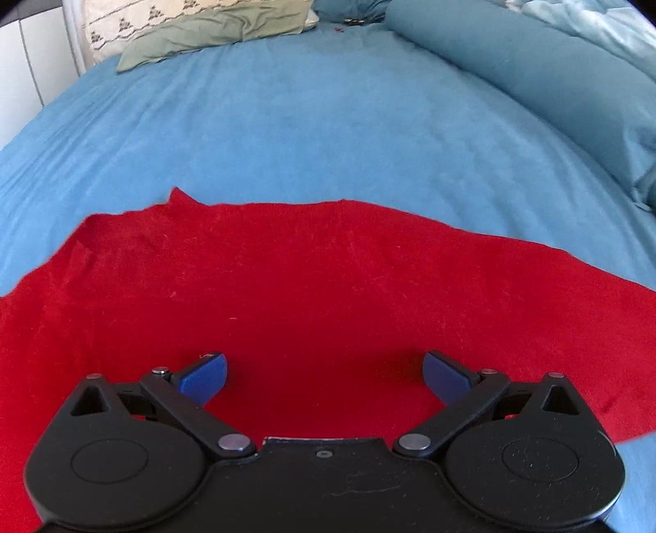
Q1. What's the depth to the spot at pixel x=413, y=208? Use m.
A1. 0.225

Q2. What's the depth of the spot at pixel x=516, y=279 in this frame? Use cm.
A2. 16.8

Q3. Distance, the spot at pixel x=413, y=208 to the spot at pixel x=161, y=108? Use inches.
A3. 16.4

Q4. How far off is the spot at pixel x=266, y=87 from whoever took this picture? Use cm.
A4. 38.3

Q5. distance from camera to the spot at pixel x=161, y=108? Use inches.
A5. 14.5

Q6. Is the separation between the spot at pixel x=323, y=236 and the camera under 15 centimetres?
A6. no

